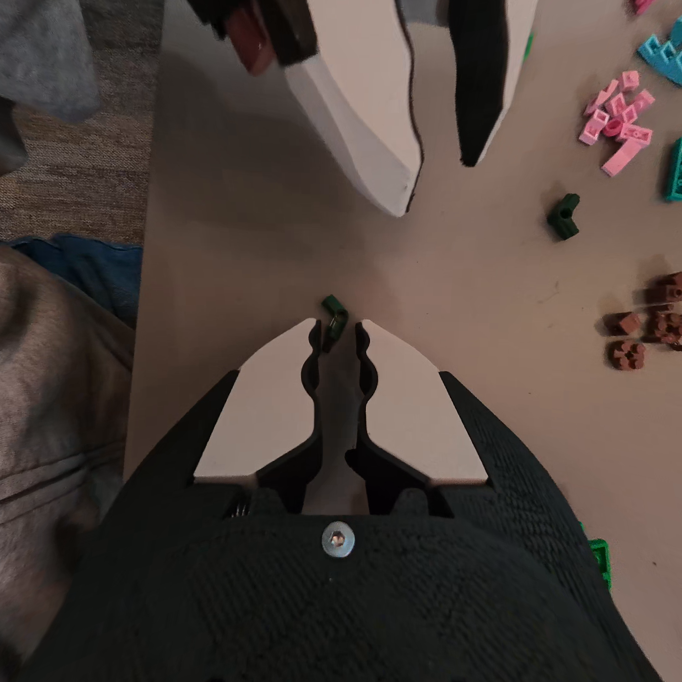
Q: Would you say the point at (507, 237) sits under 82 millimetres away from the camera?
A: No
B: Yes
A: A: No
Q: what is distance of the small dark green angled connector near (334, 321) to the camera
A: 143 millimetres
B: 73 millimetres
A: A: 143 millimetres
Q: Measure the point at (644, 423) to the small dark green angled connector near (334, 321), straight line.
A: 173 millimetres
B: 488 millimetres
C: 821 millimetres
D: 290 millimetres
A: A: 173 millimetres
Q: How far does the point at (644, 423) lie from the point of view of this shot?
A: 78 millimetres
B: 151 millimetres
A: B: 151 millimetres
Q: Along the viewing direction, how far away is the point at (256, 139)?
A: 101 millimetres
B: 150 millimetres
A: B: 150 millimetres
